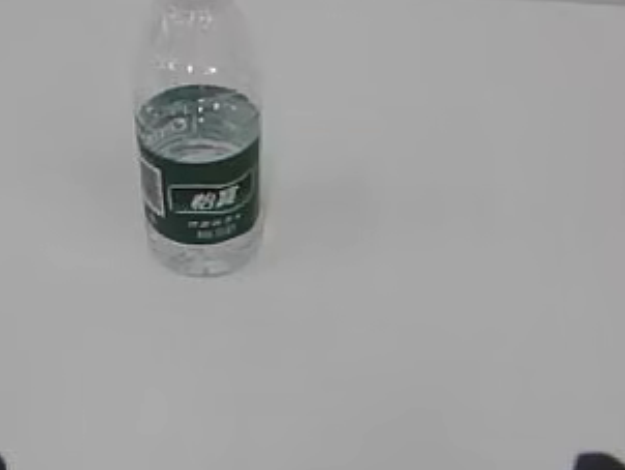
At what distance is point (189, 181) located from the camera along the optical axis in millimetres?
475

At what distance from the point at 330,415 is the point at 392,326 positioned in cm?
6.4

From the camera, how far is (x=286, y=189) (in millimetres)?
574

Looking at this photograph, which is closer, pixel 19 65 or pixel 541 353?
pixel 541 353

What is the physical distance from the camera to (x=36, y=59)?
2.121 feet

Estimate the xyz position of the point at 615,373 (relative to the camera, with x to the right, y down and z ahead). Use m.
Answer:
(0.146, 0.067, 0.492)

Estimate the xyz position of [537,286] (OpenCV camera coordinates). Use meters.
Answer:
(0.117, 0.027, 0.531)

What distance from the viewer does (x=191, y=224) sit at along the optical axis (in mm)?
494

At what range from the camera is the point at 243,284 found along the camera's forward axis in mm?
521

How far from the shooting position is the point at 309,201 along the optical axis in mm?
568

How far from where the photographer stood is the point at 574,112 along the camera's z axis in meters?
0.639

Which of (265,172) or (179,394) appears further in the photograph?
(265,172)

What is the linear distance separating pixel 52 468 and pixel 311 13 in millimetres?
382

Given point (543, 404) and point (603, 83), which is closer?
point (543, 404)

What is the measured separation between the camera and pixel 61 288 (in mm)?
512

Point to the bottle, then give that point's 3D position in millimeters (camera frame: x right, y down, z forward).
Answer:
(195, 104), at (-53, -58, 457)

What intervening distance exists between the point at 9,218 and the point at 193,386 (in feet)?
0.501

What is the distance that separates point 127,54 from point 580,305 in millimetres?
326
